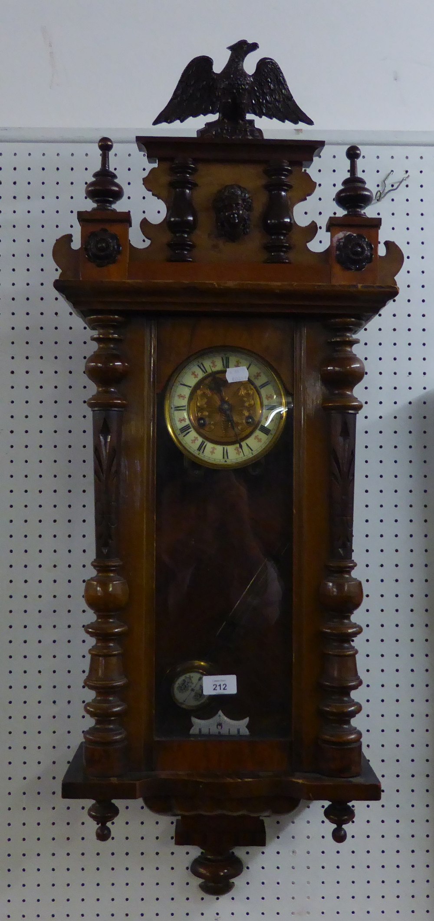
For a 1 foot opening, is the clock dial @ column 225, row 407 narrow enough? yes
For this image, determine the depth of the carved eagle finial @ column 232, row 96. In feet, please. 4 feet
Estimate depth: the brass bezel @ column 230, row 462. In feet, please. 4 feet
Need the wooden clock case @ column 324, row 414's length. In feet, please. 3 feet
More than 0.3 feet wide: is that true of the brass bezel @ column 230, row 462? yes
